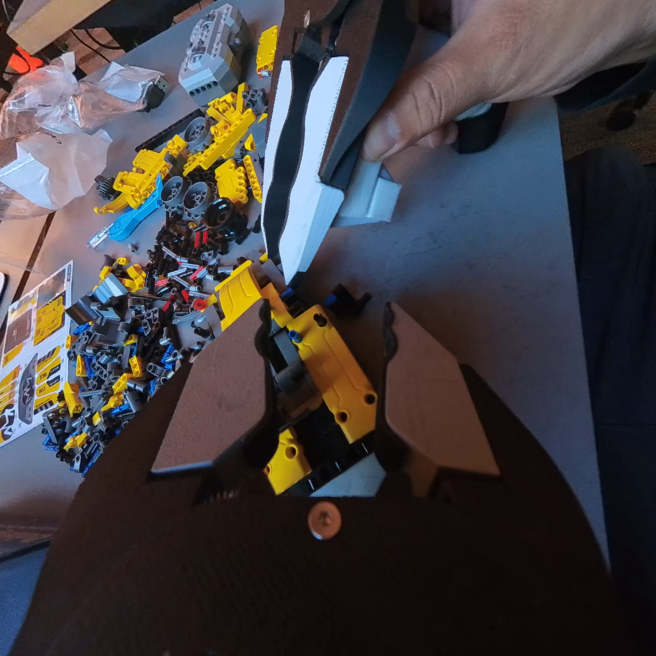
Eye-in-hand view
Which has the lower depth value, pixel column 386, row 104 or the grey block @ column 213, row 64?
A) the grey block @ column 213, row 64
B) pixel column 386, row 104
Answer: B
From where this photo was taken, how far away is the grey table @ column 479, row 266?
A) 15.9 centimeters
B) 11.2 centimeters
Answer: A
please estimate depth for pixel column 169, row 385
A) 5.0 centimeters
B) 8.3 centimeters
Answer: B
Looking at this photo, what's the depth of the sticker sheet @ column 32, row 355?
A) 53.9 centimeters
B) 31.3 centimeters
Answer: B
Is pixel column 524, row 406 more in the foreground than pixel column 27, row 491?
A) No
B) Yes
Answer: B
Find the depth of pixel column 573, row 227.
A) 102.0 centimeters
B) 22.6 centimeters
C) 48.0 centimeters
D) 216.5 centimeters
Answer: B
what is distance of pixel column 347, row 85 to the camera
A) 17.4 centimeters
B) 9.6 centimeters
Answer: B
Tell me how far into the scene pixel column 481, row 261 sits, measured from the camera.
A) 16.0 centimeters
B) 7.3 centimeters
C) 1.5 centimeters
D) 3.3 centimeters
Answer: A
